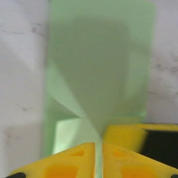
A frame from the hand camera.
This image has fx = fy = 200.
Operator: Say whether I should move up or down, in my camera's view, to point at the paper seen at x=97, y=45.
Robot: Up
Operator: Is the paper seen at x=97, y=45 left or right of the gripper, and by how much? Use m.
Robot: Left by 0.002 m
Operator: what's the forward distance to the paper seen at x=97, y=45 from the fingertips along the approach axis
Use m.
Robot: 0.083 m
